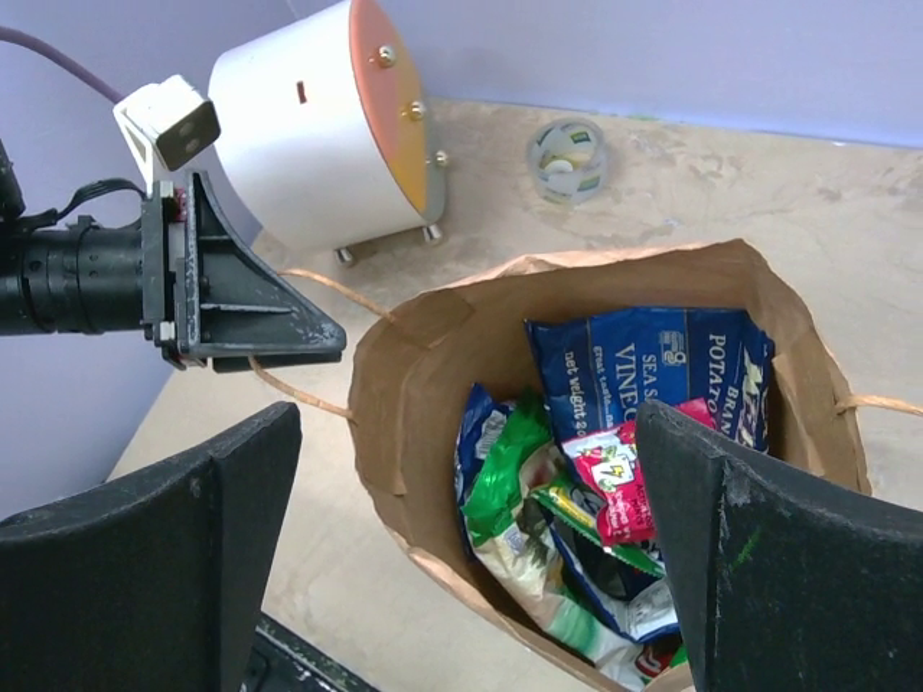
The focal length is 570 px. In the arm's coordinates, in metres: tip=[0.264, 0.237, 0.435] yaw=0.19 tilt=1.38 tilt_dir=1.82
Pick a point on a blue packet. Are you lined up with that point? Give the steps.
Blue packet: pixel (656, 368)
Where the gripper would land if lowered straight down: (600, 559)
Offset right in the image ≈ 0.057 m
Offset up in the image ≈ 0.119 m
Image right, in the arm's axes = (cos(yaw), sin(yaw)) = (cos(0.19), sin(0.19)) = (0.982, 0.189)
Image up, in the arm's axes = (-sin(yaw), cos(yaw)) = (-0.189, 0.982)
Move = offset right · image right + offset up · image up = 0.057 · (0.982, 0.189) + 0.119 · (-0.189, 0.982) = (0.033, 0.128) m
New position = tip + move = (0.264, 0.237) + (0.033, 0.128) = (0.297, 0.365) m
Length of the move = √(0.033² + 0.128²) = 0.132 m
Lined up (within 0.02 m)? 0.132 ≥ 0.02, so no
